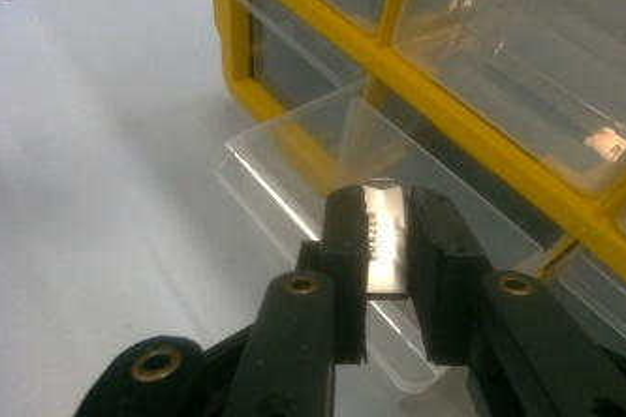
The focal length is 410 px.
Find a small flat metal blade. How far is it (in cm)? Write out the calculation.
Location: (386, 248)
Endpoints: (384, 188), (388, 294)
Size in the image = sqrt((388 - 384)^2 + (294 - 188)^2) = 106 px
Physical size ≈ 2.4 cm
Distance = focal length * physical size / size in the image = 410 * 2.4 / 106 = 9.3 cm
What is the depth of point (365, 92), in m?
0.211
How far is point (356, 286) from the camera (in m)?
0.075
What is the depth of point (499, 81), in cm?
16.7
